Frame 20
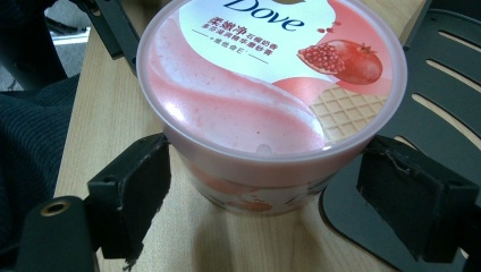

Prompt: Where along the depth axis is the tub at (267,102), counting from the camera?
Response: 0.07 meters

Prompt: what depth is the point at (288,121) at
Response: 0.07 meters

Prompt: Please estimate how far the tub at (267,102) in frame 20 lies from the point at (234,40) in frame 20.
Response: 0.03 meters

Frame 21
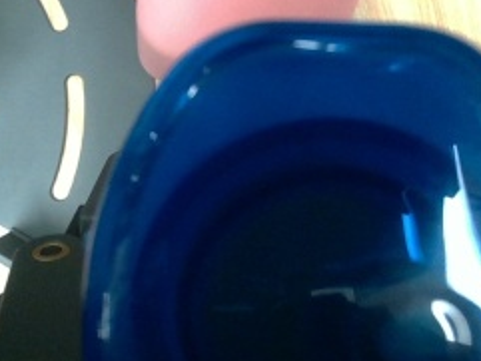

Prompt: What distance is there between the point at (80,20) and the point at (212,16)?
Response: 0.11 meters

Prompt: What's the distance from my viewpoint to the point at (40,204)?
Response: 0.18 meters

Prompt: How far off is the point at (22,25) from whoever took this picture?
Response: 0.18 meters

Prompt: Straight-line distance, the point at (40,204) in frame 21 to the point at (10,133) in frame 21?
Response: 0.03 meters

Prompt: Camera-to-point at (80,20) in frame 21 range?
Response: 0.18 meters

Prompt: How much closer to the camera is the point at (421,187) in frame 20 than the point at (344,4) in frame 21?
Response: 0.03 meters

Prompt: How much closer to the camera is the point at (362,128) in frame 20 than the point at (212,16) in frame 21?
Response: 0.03 meters

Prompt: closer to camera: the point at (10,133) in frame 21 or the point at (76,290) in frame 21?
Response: The point at (76,290) in frame 21

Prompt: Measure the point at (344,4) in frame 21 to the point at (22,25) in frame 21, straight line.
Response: 0.15 meters

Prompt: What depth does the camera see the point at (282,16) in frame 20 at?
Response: 0.09 meters

